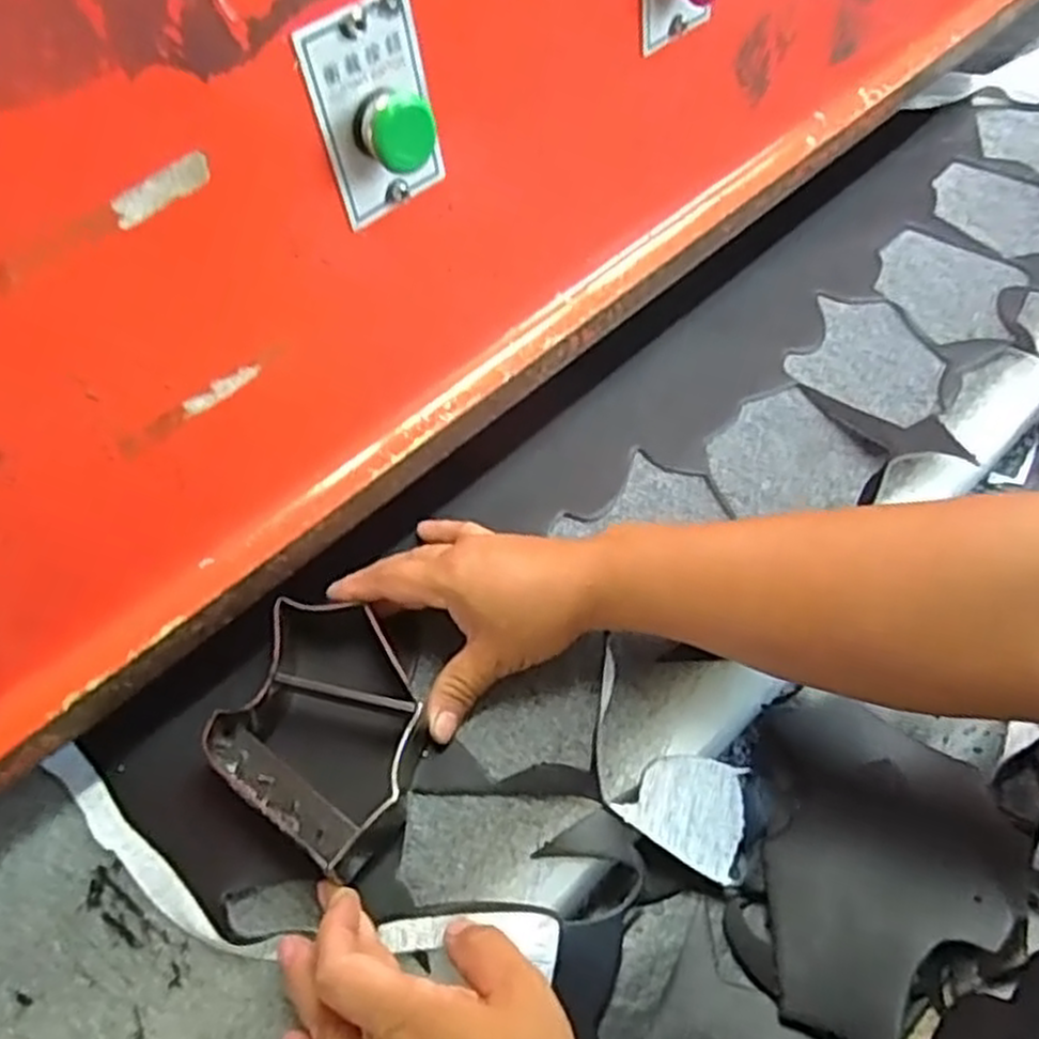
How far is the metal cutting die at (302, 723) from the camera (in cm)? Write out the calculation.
Edge pixels: (214, 712), (373, 858)
True span ≈ 11.3 cm
Span in pixels = √((373 - 214)² + (858 - 712)²) = 216 px
Focal length ≈ 840 px
Distance = focal length · true span / span in pixels = 840 · 11.3 / 216 = 43.9 cm
